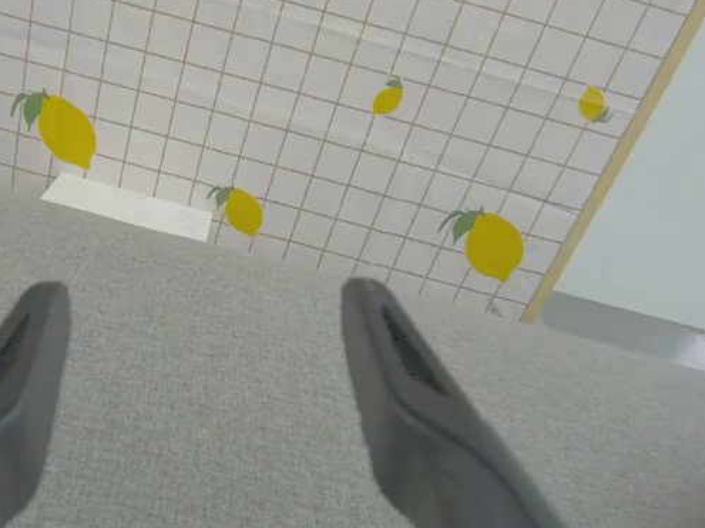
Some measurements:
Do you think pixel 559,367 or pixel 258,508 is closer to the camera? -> pixel 258,508
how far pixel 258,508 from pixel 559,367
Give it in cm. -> 23.3
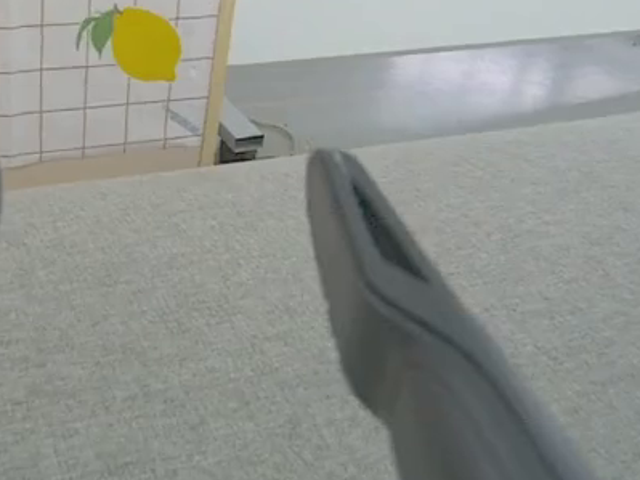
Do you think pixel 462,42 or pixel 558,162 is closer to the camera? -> pixel 558,162
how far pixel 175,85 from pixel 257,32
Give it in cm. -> 26.0
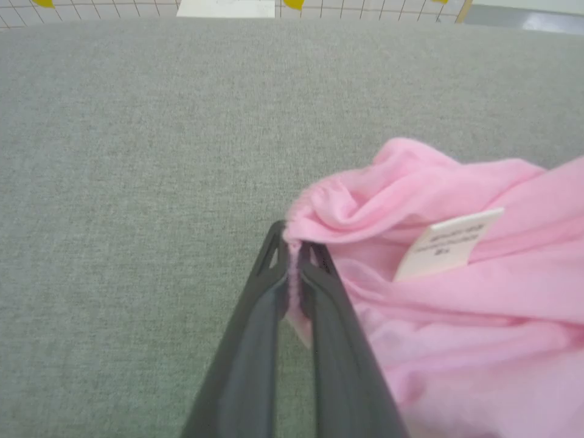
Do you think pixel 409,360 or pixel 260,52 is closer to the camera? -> pixel 409,360
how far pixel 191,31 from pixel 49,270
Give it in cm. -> 20.7
